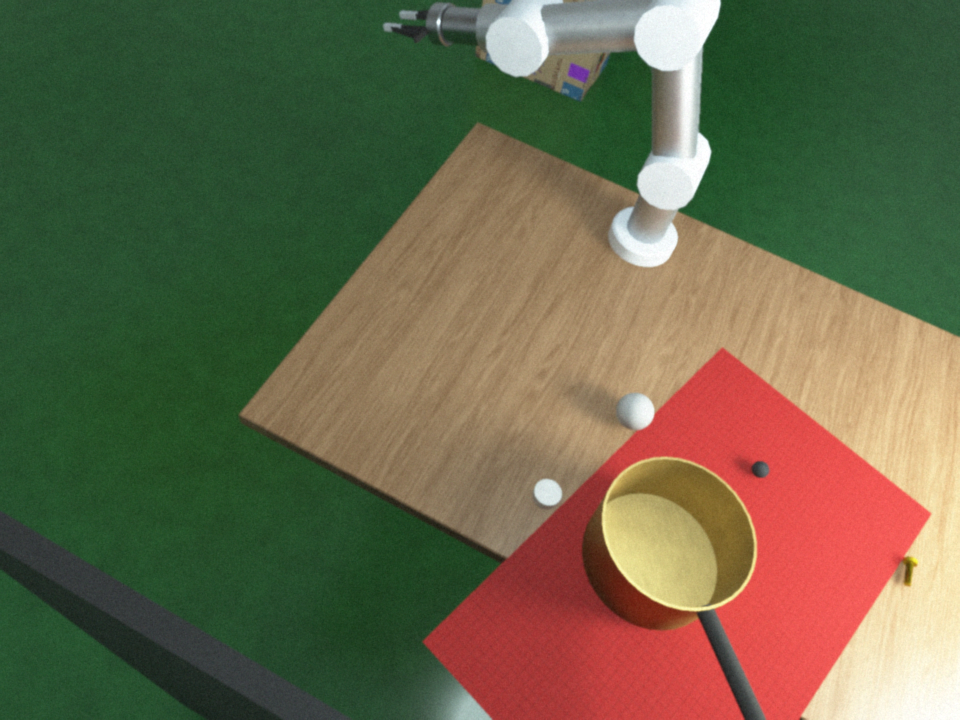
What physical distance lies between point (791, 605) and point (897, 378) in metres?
0.483

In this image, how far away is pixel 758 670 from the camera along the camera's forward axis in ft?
3.163

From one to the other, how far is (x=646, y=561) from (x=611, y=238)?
1.915 feet

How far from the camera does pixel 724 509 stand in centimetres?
99.8

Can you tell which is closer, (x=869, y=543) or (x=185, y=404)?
(x=869, y=543)

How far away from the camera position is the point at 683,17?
0.968 m

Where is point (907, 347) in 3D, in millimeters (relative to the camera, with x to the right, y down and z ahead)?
(753, -22, 1303)

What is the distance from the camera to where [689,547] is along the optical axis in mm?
1040

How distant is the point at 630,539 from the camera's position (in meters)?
1.034

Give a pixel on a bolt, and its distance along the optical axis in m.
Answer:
[909,569], 1.056 m

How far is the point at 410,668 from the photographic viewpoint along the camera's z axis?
1.574 meters

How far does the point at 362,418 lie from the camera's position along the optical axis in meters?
1.086

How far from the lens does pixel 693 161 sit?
3.808 feet

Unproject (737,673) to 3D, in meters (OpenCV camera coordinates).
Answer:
(0.289, 0.352, 0.831)

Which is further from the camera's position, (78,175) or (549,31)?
(78,175)

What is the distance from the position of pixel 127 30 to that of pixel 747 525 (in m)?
2.622

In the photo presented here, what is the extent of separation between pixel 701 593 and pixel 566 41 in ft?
2.615

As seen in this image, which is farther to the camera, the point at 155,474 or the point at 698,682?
the point at 155,474
